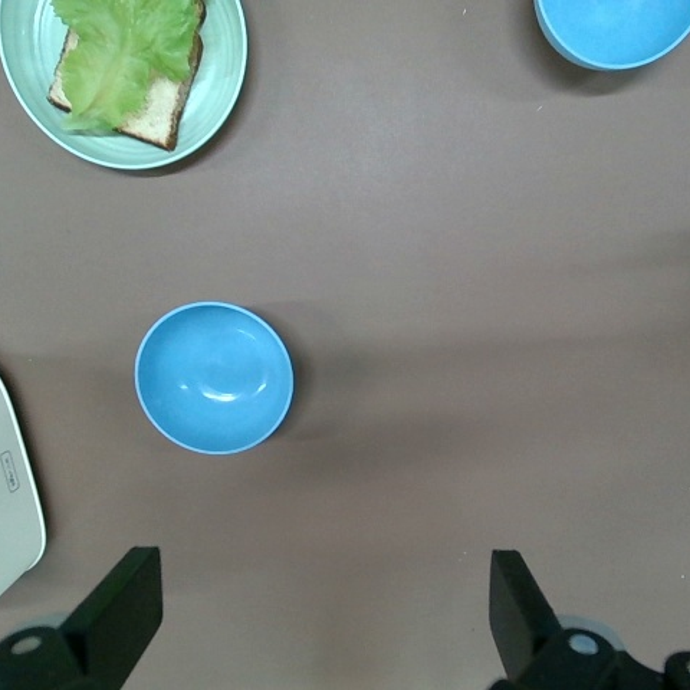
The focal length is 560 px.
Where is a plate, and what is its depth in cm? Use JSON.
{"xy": [212, 88], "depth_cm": 46.7}
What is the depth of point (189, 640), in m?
0.587
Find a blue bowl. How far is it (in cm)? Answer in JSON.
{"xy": [214, 380], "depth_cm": 50.9}
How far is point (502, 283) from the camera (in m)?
0.508
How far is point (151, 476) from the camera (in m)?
0.547
